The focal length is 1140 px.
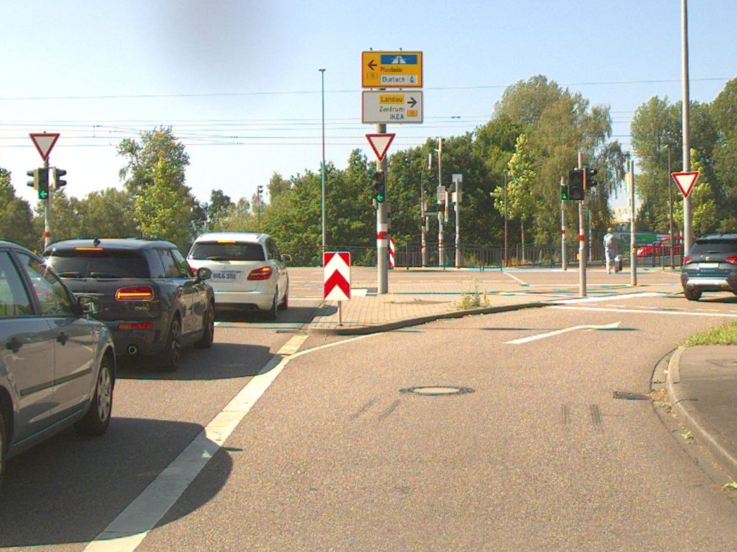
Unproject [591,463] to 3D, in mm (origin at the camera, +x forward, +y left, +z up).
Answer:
(7723, -1521, -1218)

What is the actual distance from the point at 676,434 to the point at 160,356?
627 centimetres

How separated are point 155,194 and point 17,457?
67221 millimetres

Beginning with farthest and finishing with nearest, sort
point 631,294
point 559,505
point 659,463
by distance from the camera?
point 631,294 > point 659,463 > point 559,505

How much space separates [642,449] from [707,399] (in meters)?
1.81

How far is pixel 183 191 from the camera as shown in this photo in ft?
245

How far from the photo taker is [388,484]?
729cm

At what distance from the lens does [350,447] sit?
8.47 m

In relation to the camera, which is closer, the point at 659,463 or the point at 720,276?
the point at 659,463

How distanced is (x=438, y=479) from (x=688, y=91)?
1080 inches

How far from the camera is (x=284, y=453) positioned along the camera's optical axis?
8.23 meters

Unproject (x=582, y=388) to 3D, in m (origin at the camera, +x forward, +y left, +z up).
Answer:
(11.49, -2.17, -1.09)

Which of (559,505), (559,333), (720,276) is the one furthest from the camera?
(720,276)

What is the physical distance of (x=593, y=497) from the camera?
267 inches

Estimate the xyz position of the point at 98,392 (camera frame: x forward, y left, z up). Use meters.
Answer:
(8.81, 2.06, -0.85)

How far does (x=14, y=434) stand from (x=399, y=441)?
2.95 metres

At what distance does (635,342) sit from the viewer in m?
16.7

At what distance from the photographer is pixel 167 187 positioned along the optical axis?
74652 mm

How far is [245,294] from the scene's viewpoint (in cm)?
2046

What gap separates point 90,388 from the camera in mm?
8360

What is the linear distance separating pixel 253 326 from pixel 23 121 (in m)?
14.4

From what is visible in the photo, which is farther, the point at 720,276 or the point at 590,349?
the point at 720,276

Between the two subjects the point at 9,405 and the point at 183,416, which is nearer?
the point at 9,405
